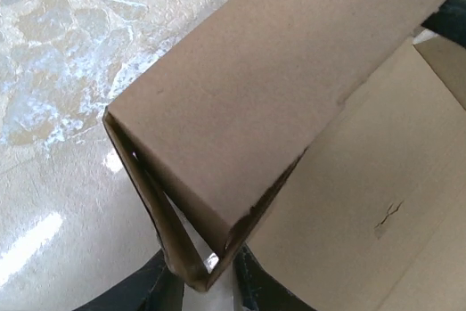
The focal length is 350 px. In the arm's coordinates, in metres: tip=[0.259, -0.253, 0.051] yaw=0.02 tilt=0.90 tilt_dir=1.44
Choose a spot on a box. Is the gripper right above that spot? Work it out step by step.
Box: at (213, 128)
Spot straight below the gripper: (197, 238)
Offset right in the picture ≈ -0.008 m, after correcting for the viewing angle (in raw pixels, the point is right of the landing spot)
Offset up in the picture ≈ 0.037 m
Picture right, in the arm's axes = (cos(yaw), sin(yaw)) = (cos(0.02), sin(0.02)) = (1.000, 0.020)
Picture up, in the arm's axes = (-sin(yaw), cos(yaw)) = (-0.020, 1.000)
Move = offset right × picture right + offset up × picture up = -0.008 × (1.000, 0.020) + 0.037 × (-0.020, 1.000) = (-0.009, 0.037) m
New position = tip + move = (0.259, -0.253) + (-0.009, 0.037) = (0.250, -0.216) m
Distance to move = √((-0.009)² + 0.037²) = 0.038 m
Lined up (within 0.02 m)? 0.038 ≥ 0.02, so no
